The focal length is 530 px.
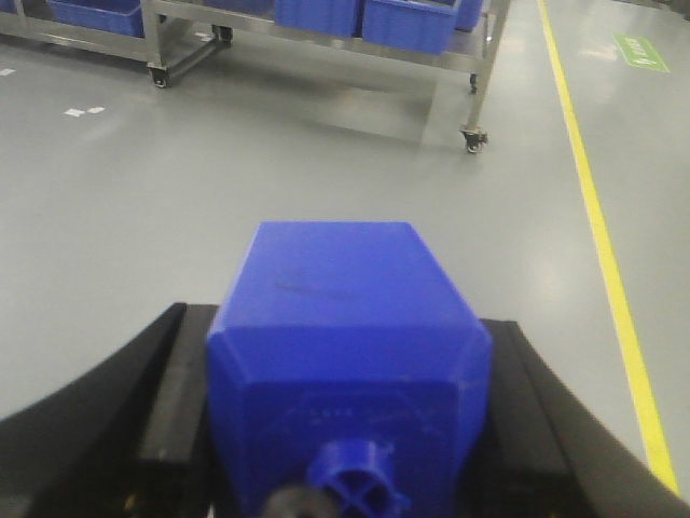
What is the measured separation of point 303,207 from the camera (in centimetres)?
180.8

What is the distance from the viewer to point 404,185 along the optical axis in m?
1.979

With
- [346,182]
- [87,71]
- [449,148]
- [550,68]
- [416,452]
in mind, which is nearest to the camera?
[416,452]

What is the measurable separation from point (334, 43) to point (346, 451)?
2121 mm

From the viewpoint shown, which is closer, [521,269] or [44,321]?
[44,321]

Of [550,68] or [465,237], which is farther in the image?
[550,68]

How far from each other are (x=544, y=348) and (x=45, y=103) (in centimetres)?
206.8

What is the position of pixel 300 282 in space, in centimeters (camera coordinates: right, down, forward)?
(-0.6, 0.9, 9.8)

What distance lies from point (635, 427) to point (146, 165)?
5.487 feet

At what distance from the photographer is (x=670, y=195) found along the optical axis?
2062 millimetres

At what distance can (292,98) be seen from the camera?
8.088ft

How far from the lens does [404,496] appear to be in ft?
0.267

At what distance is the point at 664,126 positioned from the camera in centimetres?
254.0

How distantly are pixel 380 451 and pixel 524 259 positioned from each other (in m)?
1.728

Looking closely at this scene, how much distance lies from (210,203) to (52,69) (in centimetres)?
126.0

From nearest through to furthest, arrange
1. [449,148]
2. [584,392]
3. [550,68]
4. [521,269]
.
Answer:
[584,392] → [521,269] → [449,148] → [550,68]

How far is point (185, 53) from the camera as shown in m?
2.613

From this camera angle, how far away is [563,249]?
1.753m

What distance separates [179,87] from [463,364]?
2557mm

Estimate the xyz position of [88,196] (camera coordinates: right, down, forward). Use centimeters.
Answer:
(-78.7, -11.9, 173.9)

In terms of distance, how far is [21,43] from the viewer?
2.628 meters

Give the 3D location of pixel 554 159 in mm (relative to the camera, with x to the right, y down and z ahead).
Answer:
(920, -308, 2225)

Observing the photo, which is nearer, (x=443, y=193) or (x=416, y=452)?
(x=416, y=452)
